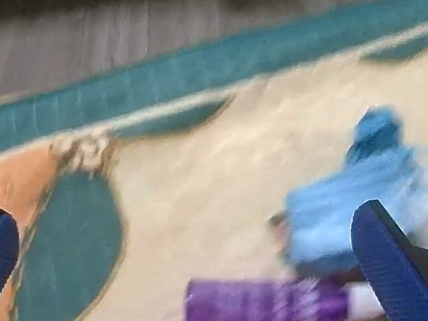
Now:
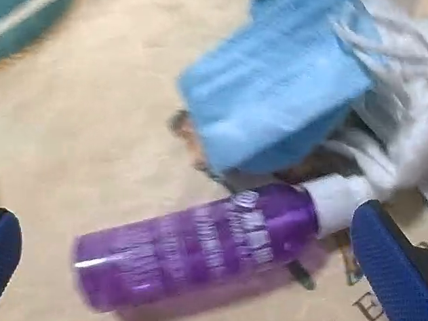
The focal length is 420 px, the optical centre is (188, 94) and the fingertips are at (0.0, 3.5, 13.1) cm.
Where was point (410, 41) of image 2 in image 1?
out of view
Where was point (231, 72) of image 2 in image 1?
[321, 200]
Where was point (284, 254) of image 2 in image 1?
out of view
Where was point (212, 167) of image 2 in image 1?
[291, 259]
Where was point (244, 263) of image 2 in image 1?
out of view
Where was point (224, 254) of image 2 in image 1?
[284, 316]
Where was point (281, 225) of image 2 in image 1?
[326, 307]
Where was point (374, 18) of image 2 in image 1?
[427, 186]
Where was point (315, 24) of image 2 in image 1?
[386, 184]
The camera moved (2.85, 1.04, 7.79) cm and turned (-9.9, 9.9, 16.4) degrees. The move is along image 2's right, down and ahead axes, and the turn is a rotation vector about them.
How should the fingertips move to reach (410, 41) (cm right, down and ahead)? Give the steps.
Match in image 1: out of view, so can't triangulate
Depth ~ 15.6 cm
Right of the camera ~ 9.3 cm
Down from the camera ~ -2.2 cm
Offset = (right, down, depth) - fingertips = (9.3, -2.2, 15.6) - (0.0, 3.5, 13.1) = (9.3, -5.7, 2.5) cm
Between the fingers? no
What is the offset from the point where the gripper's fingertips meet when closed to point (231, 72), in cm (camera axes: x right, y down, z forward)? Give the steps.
Match in image 1: (321, 200)
Lens distortion: too large to triangulate
Depth ~ 16.2 cm
Right of the camera = (x - centre x) * depth / focal length = (231 - 188) * 16.2 / 420 = 1.7 cm
Down from the camera = (y - centre y) * depth / focal length = (72 - 94) * 16.2 / 420 = -0.8 cm
Offset = (right, down, depth) - fingertips = (1.7, -0.8, 16.2) - (0.0, 3.5, 13.1) = (1.7, -4.3, 3.1) cm
Between the fingers? no
